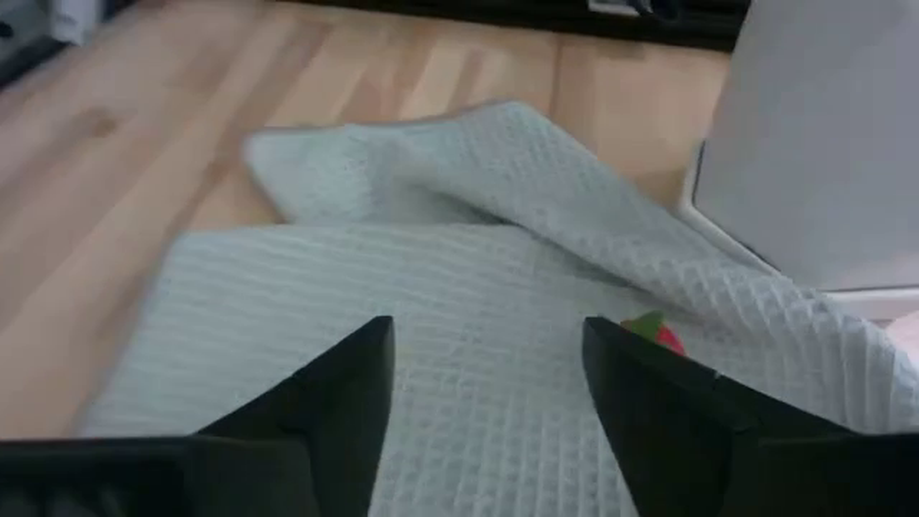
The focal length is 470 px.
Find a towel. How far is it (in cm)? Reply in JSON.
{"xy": [467, 230], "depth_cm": 22.7}
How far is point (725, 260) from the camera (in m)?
0.22
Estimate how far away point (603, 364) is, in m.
0.09
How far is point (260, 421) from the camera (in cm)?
6.2
